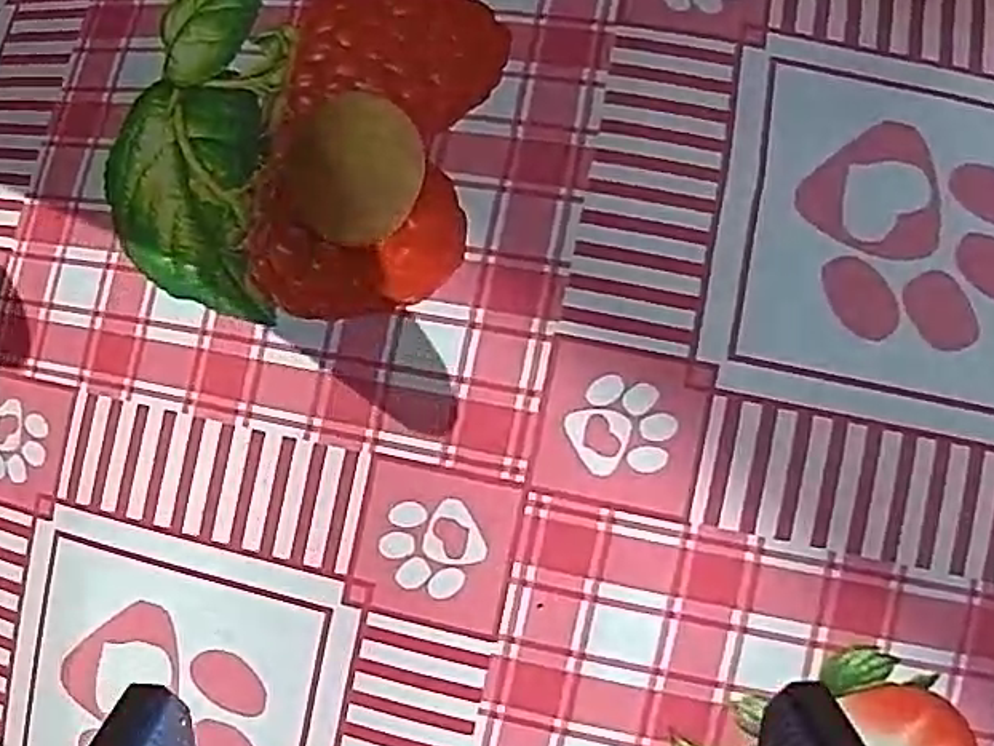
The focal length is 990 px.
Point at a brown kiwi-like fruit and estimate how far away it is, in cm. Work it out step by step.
Pixel: (349, 165)
Edges: (318, 236), (386, 100)
Size in pixels = sqrt((386 - 318)^2 + (236 - 100)^2) = 152 px
True size ≈ 2.8 cm
Distance from the camera = focal length * true size / size in pixels = 990 * 2.8 / 152 = 18.2 cm
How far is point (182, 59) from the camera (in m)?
0.21
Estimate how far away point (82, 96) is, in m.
0.21
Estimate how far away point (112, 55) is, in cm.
21.0
